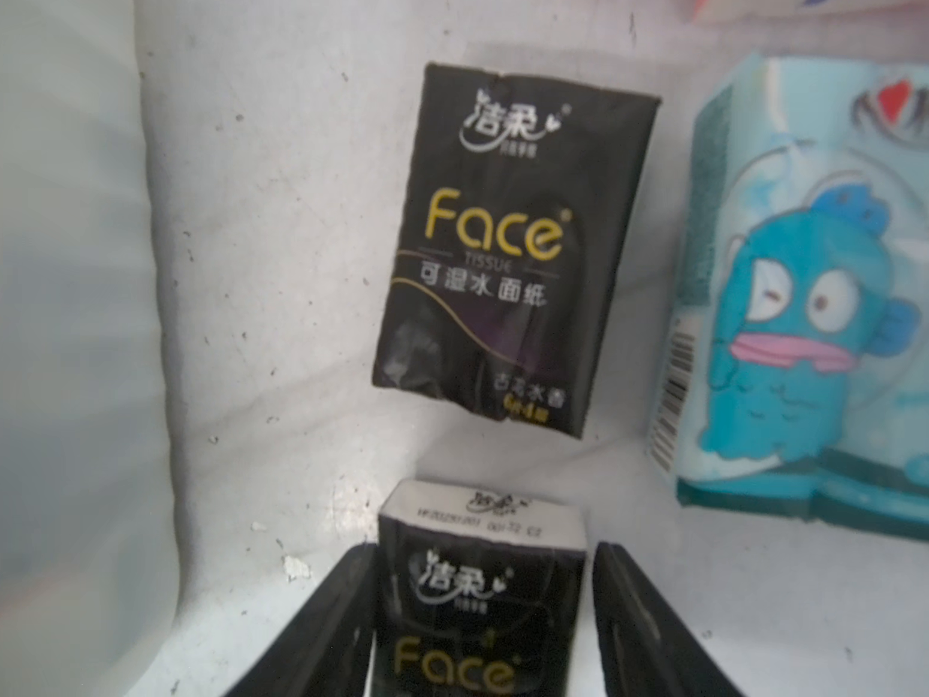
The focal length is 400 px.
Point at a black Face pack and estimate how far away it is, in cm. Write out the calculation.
Pixel: (481, 600)
Opposite edges: (379, 586), (579, 596)
Apparent span = sqrt((579 - 379)^2 + (596 - 586)^2) = 200 px
Physical span: about 4.3 cm
Depth = focal length * physical span / apparent span = 400 * 4.3 / 200 = 8.6 cm
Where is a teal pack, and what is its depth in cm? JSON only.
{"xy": [848, 302], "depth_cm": 6.4}
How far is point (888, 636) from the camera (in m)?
0.096
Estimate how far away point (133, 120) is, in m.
0.105
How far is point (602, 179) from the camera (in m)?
0.075
